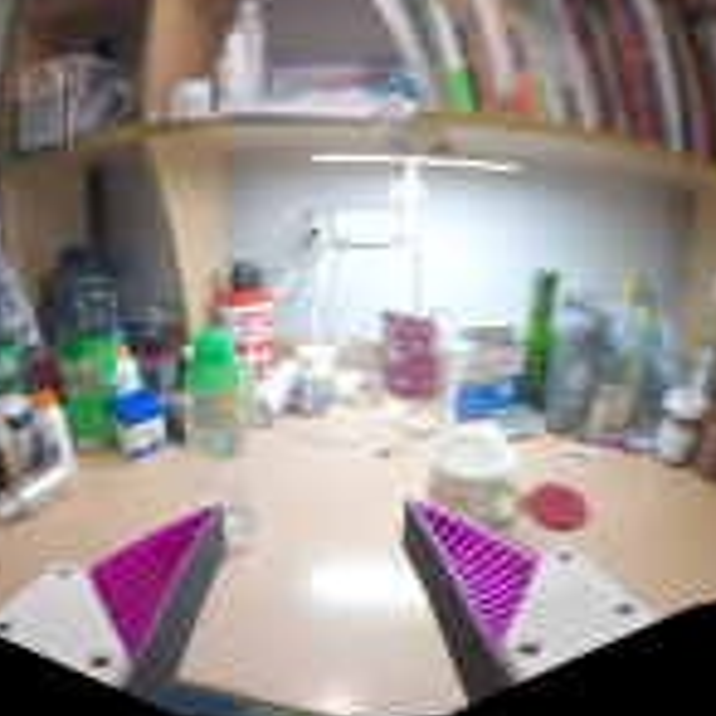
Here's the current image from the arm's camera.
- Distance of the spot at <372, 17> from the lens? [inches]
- It's 25.2 inches away.
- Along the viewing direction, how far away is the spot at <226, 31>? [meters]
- I'd estimate 0.609 meters.
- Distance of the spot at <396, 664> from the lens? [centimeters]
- It's about 28.5 centimeters away.
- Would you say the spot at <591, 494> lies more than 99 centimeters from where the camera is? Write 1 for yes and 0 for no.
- 0
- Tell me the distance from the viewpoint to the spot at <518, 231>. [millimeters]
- 819 millimeters or so.
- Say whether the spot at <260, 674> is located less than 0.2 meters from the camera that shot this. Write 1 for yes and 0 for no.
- 0
